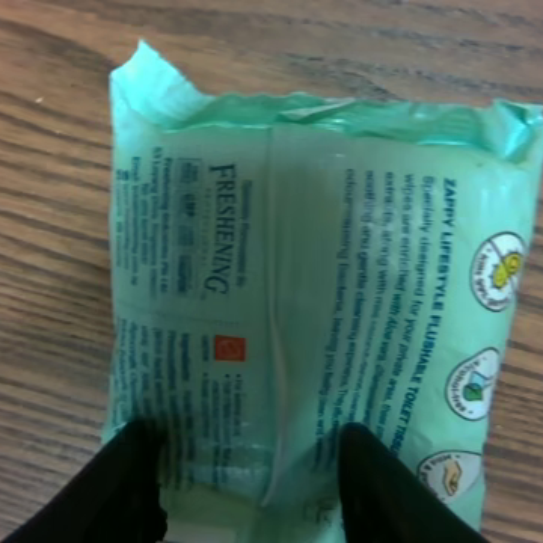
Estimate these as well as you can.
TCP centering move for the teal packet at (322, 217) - 0.010 meters right and 0.047 meters up
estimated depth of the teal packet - 0.074 meters
